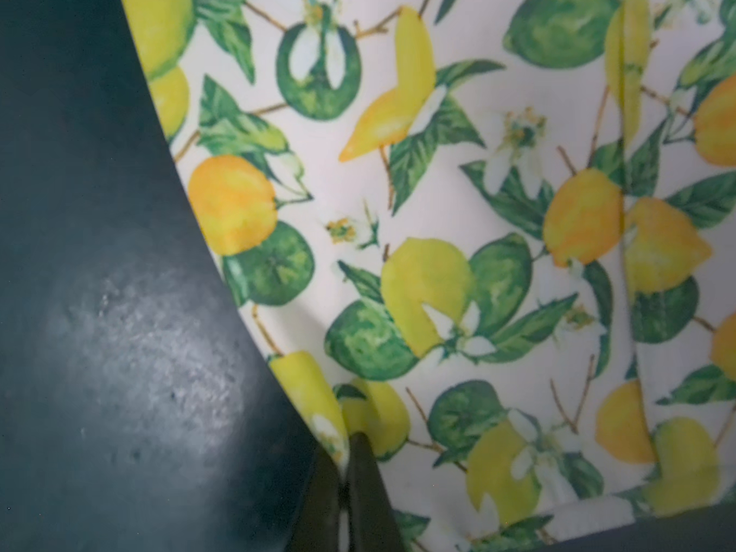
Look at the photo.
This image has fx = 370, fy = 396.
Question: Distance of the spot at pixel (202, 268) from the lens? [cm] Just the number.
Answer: 9.5

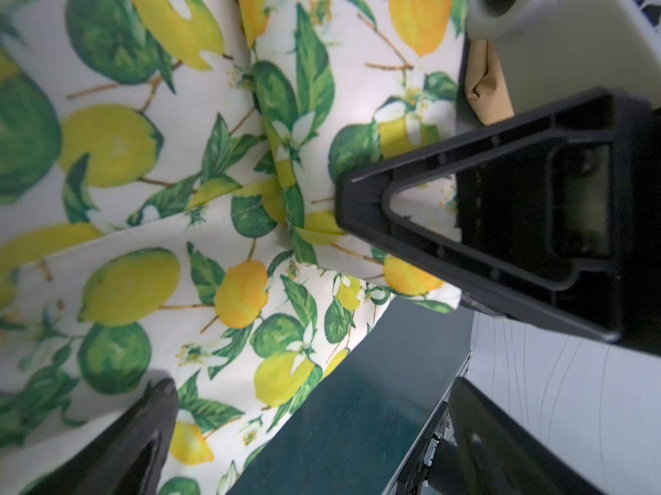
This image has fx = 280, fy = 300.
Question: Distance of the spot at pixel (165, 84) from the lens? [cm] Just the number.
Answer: 7.4

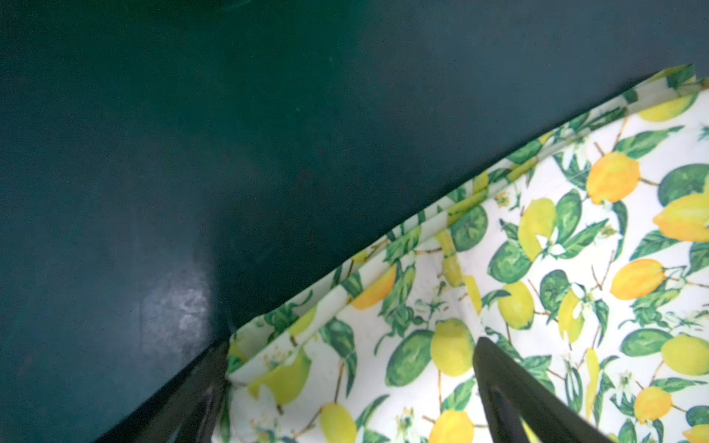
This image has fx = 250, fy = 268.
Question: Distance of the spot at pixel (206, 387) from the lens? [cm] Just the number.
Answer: 8.0

